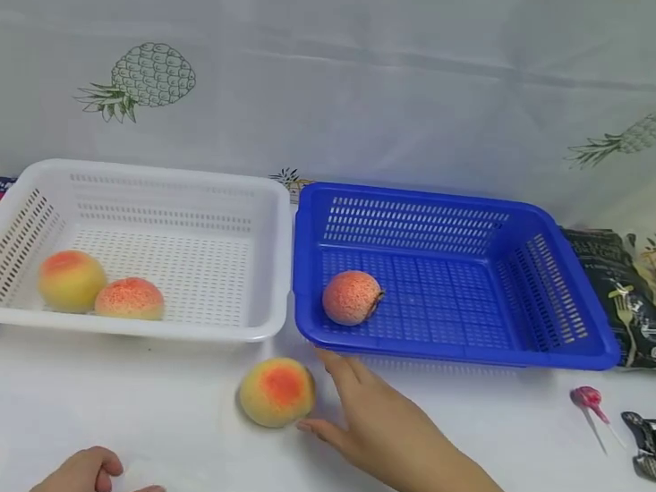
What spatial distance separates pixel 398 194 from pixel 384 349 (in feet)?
0.899

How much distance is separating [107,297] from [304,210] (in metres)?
0.263

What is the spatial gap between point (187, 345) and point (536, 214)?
0.499 m

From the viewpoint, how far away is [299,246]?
49.0 centimetres

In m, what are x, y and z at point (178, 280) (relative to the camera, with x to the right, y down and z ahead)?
(-0.202, 0.051, 0.530)

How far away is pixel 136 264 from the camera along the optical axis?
0.535 meters

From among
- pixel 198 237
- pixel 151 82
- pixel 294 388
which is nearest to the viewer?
pixel 294 388

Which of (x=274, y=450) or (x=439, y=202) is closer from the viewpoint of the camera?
(x=274, y=450)

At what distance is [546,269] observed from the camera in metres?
0.583

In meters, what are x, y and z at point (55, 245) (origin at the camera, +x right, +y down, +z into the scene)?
(-0.375, -0.002, 0.519)

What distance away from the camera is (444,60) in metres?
0.462

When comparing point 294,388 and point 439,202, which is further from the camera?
point 439,202

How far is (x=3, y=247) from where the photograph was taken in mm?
423

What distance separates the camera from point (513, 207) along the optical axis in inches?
24.09

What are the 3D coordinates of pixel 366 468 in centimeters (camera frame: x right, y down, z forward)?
(3.2, 20.0, 32.6)

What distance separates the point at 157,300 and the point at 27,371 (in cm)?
17.7

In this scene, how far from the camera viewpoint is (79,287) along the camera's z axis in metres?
0.434

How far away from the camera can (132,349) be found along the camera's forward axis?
1.493 feet

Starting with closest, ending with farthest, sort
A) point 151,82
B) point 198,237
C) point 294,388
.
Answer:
point 294,388 < point 151,82 < point 198,237

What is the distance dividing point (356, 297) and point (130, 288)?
0.855 feet

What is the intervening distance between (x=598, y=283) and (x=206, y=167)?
1.845ft

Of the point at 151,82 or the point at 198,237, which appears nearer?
the point at 151,82

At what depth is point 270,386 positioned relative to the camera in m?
0.395
